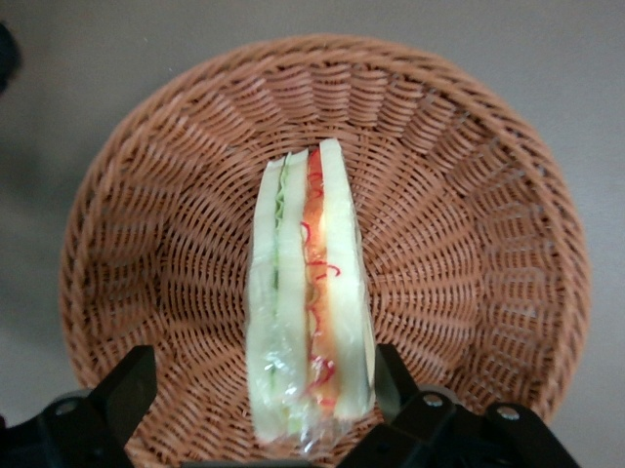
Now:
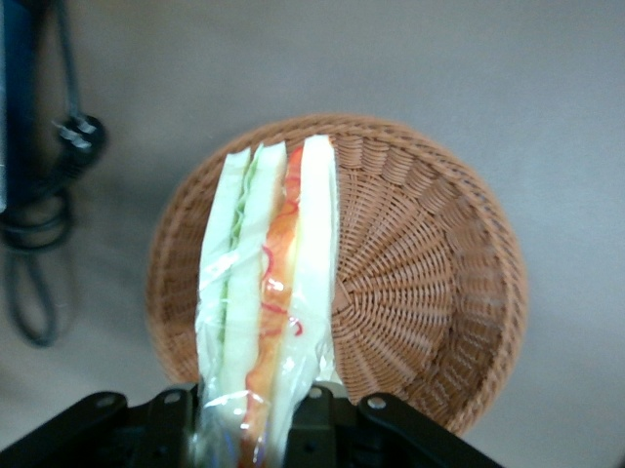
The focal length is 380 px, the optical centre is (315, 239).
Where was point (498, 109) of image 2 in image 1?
[555, 64]
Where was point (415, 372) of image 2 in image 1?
hidden
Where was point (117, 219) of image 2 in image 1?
[32, 176]
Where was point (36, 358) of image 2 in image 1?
out of view
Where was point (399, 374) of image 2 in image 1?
hidden
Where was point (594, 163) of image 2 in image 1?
out of view
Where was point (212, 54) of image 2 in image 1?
out of view
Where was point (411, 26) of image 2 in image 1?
out of view
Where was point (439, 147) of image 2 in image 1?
[494, 97]
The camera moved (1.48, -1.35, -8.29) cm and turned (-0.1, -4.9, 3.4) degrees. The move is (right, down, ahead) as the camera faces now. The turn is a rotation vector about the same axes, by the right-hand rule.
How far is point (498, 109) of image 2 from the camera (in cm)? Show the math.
In image 1: (555, 64)
Lens distortion: small
Without the rotation = (555, 64) rotated by (0.1, 4.9, -3.4) degrees = (592, 37)
Disparity in x = 592 - 498 = 94 px
Pixels from centre = 592 - 315 = 277 px
Depth = (focal length × move right - pixels from centre × move ahead) / disparity = (380 × 1.48 - 277 × (-8.29)) / 94 = (562.4 - (-2296.33)) / 94 = 2858.73 / 94 = 30.4 cm
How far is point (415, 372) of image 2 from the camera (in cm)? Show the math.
In image 1: hidden, so can't triangulate
Estimated depth ≈ 32.4 cm
